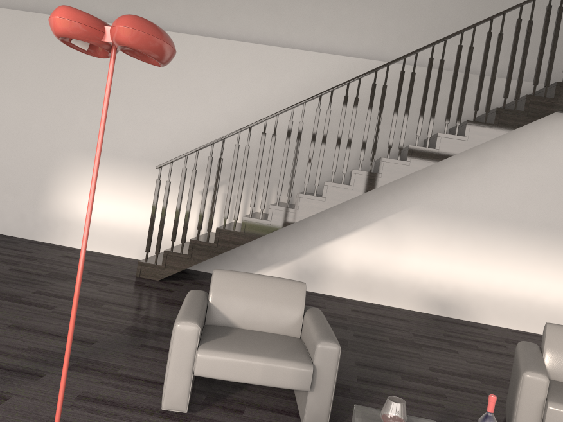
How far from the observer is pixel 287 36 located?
26.7ft

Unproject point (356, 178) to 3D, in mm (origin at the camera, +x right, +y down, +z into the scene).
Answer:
(810, -349, 6164)

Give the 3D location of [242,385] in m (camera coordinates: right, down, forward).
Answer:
(-0.26, 1.15, 3.79)

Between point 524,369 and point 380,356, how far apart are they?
174 centimetres

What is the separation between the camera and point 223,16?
323 inches

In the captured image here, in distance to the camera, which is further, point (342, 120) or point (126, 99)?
point (126, 99)

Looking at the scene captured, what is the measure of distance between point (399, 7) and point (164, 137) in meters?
3.76

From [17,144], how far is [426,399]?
616 centimetres

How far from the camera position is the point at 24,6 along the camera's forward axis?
8517 millimetres

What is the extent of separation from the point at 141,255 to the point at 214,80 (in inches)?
97.1

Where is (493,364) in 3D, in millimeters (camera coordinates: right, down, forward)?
(1957, 1414, 5313)

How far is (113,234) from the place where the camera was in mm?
7502

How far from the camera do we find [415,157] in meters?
6.09

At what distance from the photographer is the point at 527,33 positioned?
591 centimetres

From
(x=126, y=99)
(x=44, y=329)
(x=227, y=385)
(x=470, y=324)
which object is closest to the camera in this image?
(x=227, y=385)

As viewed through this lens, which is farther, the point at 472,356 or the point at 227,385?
the point at 472,356

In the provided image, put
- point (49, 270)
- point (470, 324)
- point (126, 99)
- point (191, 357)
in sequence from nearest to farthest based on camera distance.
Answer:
point (191, 357) < point (49, 270) < point (470, 324) < point (126, 99)

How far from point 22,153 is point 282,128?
3.51 meters

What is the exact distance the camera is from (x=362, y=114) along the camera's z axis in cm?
710

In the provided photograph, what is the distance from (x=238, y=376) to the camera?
3102mm

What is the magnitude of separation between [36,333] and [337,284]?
3.97 m

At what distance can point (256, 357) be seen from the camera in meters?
3.13
